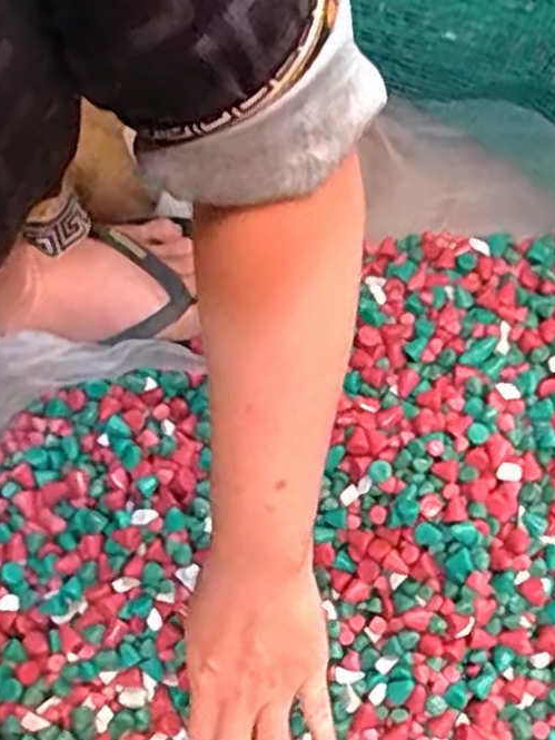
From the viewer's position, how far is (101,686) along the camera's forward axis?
1.586 feet

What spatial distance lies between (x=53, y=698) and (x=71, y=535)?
102 mm

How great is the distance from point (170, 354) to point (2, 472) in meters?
0.137

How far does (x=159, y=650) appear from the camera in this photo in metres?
0.484

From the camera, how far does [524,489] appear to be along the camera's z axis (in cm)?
48.8

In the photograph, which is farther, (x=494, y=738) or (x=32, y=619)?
(x=32, y=619)

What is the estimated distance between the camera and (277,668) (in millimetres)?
418

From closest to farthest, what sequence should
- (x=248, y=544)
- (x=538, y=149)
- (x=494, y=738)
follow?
(x=248, y=544) → (x=494, y=738) → (x=538, y=149)

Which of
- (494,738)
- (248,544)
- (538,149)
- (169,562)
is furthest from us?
(538,149)

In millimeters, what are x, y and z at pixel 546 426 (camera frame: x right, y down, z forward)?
(171, 37, 492)

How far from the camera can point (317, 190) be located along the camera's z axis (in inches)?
12.38

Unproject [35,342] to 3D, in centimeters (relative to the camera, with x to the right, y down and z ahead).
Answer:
(-14.9, -1.4, 52.0)

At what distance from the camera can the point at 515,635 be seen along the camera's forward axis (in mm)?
465

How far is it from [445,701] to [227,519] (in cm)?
18.3

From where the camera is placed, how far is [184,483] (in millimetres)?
510

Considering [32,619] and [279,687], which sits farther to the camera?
[32,619]

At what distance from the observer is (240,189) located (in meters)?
0.311

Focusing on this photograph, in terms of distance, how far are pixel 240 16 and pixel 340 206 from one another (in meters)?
0.085

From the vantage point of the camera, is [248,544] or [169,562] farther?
[169,562]

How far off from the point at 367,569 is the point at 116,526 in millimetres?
162

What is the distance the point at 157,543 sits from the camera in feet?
1.640

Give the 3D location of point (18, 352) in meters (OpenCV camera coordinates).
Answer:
(-0.157, -0.007, 0.513)

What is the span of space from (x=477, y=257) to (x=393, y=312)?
0.079m
